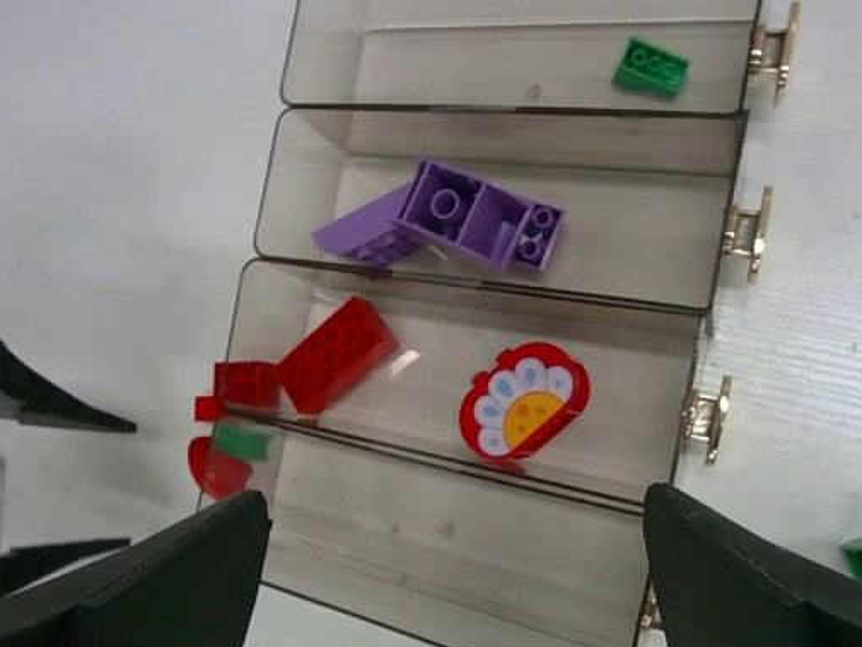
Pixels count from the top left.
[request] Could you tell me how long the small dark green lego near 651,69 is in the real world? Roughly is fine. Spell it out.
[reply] Thirty-three millimetres.
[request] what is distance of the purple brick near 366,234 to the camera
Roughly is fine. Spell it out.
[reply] Three hundred fifty-one millimetres.
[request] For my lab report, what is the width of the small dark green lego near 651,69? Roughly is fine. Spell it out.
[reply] Twenty-one millimetres.
